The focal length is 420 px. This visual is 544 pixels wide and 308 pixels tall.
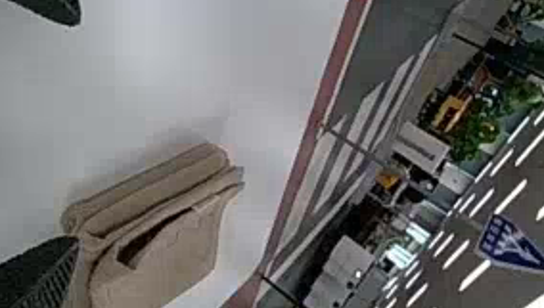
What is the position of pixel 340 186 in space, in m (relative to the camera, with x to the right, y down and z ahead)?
(0.933, 0.445, 5.880)

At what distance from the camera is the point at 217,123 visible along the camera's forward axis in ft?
1.366

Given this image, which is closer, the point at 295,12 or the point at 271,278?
the point at 295,12

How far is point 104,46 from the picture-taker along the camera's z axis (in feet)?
0.795

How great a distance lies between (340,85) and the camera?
3.447 m

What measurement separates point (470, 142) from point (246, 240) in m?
8.764

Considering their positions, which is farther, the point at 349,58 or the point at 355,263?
the point at 355,263

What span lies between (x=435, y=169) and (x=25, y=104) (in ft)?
23.758

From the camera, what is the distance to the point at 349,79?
3579mm

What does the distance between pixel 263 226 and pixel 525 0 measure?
861.4 cm

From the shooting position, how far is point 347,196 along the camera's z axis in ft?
22.489

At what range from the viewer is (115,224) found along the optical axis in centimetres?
33.9

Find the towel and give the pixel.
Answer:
(154, 276)

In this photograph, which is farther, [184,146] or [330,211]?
[330,211]

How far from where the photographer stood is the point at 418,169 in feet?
24.756

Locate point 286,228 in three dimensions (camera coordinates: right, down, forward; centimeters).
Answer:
(14.8, 81.1, 460.8)

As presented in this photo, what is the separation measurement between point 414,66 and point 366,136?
112.3cm

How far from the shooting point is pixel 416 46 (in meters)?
4.983
